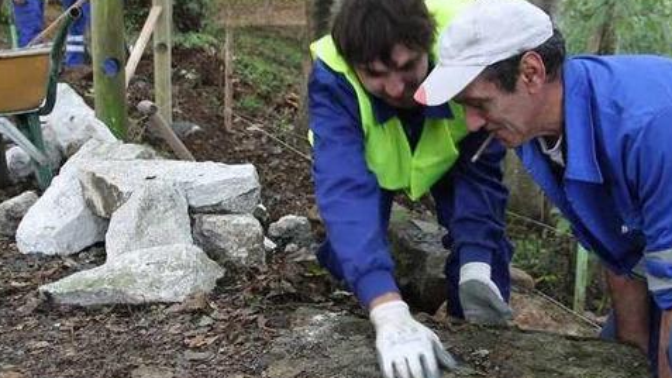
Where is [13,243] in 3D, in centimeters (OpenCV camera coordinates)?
(-156, 26, 506)

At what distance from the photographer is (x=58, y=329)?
379 cm

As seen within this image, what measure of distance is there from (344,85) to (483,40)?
83 cm

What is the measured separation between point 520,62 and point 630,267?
0.86m

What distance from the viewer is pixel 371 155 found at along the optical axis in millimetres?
3430

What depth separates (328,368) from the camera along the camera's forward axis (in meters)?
3.19

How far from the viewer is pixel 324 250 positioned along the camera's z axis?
4211 mm

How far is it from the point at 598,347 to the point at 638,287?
256mm

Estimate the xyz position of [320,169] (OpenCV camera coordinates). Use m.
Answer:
(-0.05, -0.06, 3.36)

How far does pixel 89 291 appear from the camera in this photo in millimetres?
3957

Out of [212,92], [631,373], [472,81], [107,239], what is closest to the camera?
[472,81]

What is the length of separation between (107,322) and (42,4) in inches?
353

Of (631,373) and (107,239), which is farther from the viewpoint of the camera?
(107,239)

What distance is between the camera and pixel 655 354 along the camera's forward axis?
346cm

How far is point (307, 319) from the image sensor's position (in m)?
3.61

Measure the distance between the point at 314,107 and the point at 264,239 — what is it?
157 centimetres

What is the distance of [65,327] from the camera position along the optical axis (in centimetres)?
379

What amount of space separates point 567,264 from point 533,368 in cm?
392

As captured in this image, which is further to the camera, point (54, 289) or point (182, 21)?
point (182, 21)

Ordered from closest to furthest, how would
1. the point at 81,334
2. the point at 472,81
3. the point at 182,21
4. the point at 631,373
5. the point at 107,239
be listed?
the point at 472,81, the point at 631,373, the point at 81,334, the point at 107,239, the point at 182,21

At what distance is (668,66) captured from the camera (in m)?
2.68

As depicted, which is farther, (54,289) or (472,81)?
(54,289)

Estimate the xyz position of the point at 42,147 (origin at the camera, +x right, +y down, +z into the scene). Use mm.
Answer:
(-1616, -231, 5742)
